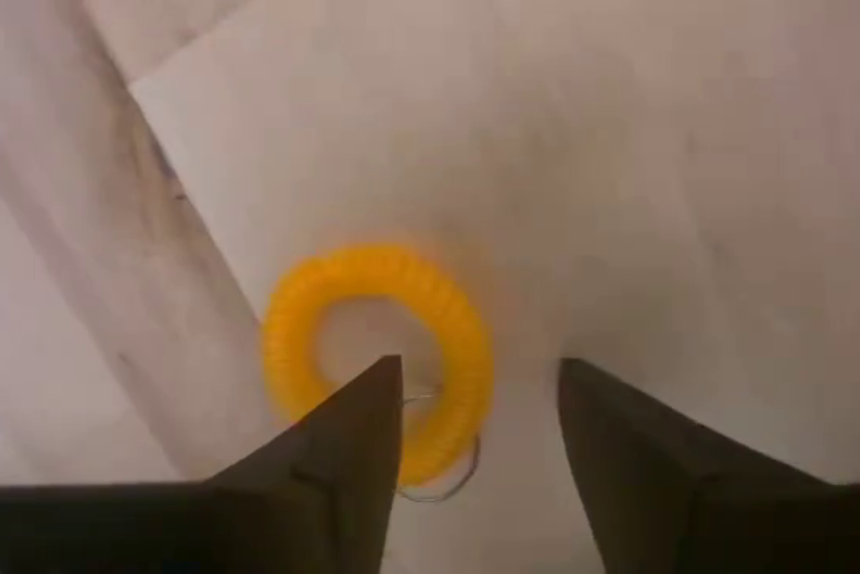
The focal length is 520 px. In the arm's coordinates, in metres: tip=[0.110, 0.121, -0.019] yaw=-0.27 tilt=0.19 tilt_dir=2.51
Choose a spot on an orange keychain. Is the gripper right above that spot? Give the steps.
Orange keychain: pixel (465, 354)
Going straight down, the gripper lands at: (488, 378)
Gap right in the image: about -0.004 m
Gap up in the image: about 0.005 m
Image right, in the arm's axes = (cos(yaw), sin(yaw)) = (cos(-0.27), sin(-0.27)) = (0.964, -0.267)
Image up, in the arm's axes = (-sin(yaw), cos(yaw)) = (0.267, 0.964)
Move = gap right * image right + gap up * image up = -0.004 * (0.964, -0.267) + 0.005 * (0.267, 0.964) = (-0.003, 0.006) m
Goal = tip + move = (0.110, 0.121) + (-0.003, 0.006) = (0.107, 0.127) m
Distance to move = sqrt((-0.003)^2 + 0.006^2) = 0.007 m
Lined up (within 0.02 m)? 0.007 < 0.02, so yes
